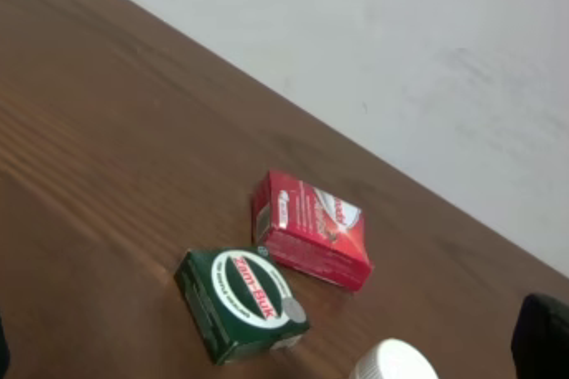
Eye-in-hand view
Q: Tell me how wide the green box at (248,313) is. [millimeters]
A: 61
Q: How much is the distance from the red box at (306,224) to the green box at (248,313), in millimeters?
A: 99
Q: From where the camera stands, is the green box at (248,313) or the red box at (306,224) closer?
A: green box
